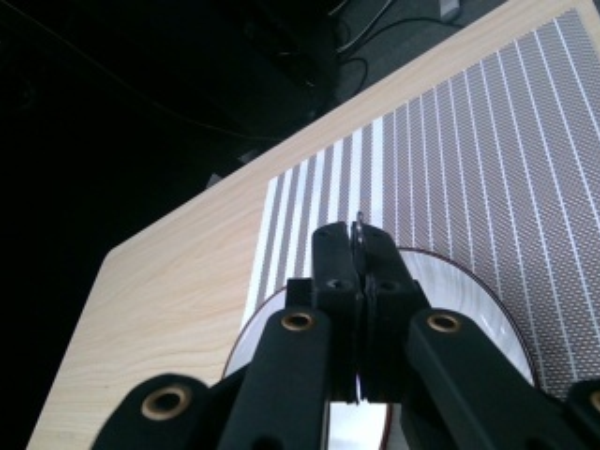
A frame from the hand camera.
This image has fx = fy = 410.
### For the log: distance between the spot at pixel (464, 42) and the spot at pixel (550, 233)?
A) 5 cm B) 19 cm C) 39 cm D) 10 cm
B

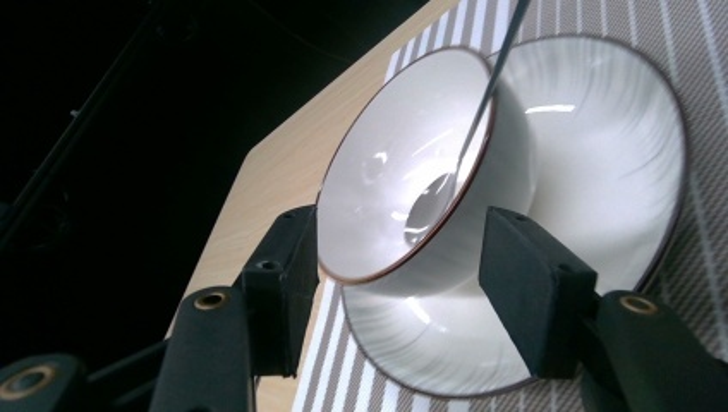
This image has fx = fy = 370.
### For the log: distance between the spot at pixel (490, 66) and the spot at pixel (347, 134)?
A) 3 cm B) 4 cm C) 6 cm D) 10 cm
D

